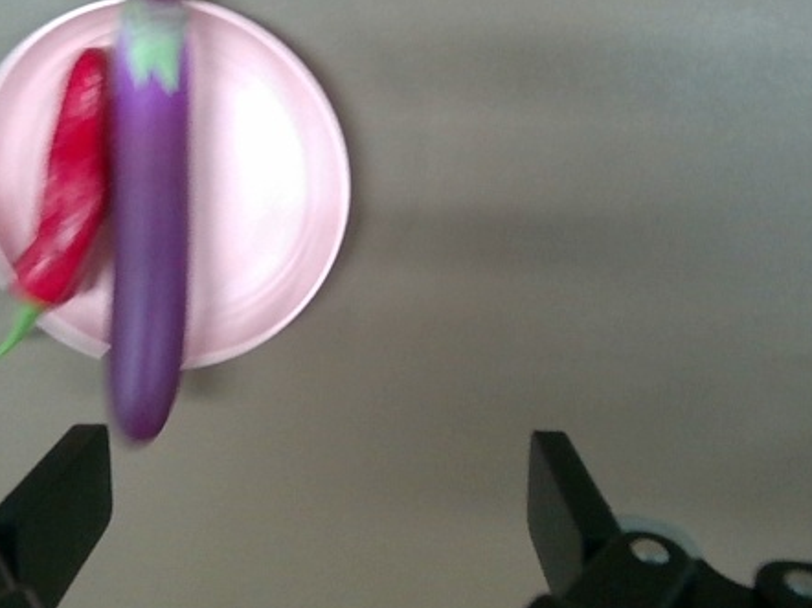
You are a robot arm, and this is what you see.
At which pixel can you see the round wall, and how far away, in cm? Round wall not found.
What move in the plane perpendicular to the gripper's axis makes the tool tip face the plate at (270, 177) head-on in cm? Left 4.2 centimetres, up 5.6 centimetres.
